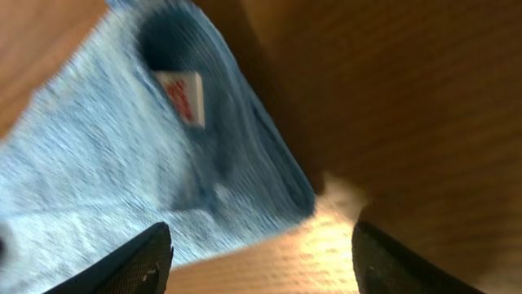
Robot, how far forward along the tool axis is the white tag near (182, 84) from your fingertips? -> 3.7cm.
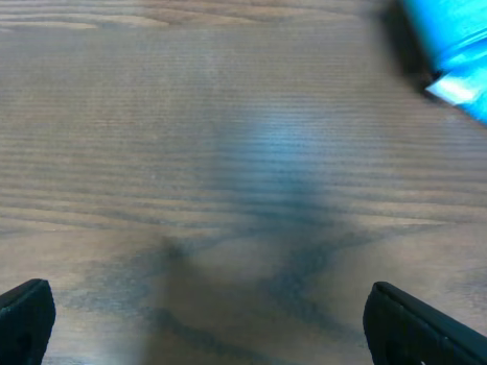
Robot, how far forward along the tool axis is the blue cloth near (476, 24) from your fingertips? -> 14.9cm.
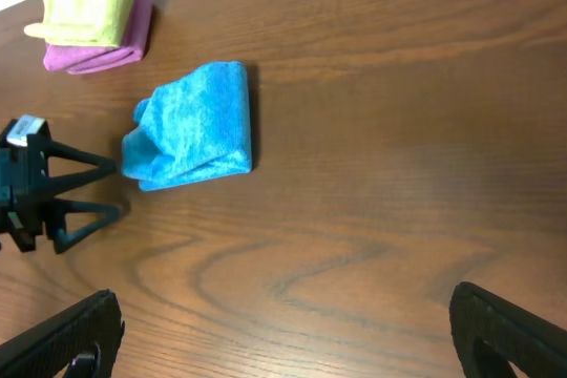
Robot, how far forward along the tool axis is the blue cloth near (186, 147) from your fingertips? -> 28.1cm.
